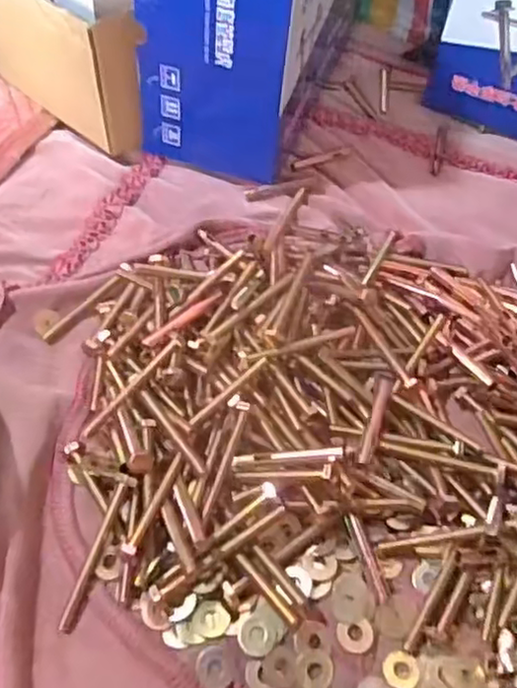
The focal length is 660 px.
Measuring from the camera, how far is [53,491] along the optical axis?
0.510m

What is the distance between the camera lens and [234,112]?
2.236 ft

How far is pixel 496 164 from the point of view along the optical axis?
785 mm

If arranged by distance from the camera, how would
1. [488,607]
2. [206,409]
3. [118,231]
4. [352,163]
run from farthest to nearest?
1. [352,163]
2. [118,231]
3. [206,409]
4. [488,607]

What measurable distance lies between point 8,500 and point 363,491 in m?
0.258

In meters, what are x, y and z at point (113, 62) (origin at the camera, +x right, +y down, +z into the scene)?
(-0.149, -0.291, 0.664)

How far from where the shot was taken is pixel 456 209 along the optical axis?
29.44 inches

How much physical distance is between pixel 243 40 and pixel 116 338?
1.016 feet

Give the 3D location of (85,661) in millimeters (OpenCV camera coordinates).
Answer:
(-111, 203, 452)

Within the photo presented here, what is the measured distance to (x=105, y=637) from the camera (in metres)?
0.458

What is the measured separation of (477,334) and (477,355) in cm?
2.8

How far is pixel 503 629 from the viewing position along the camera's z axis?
0.466 meters

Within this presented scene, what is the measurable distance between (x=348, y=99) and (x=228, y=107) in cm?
25.1

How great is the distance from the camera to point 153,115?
713 millimetres

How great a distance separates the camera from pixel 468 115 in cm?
84.1

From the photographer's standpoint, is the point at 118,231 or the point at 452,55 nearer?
the point at 118,231

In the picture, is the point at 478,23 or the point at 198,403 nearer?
the point at 198,403

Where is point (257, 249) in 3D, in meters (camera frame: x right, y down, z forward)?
(-0.001, -0.086, 0.594)

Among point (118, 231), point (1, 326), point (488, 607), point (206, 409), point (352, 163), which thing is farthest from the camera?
point (352, 163)

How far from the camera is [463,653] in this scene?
46.7 cm

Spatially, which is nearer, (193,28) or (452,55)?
(193,28)

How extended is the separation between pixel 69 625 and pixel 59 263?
1.088ft

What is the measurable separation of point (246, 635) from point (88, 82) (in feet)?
1.781
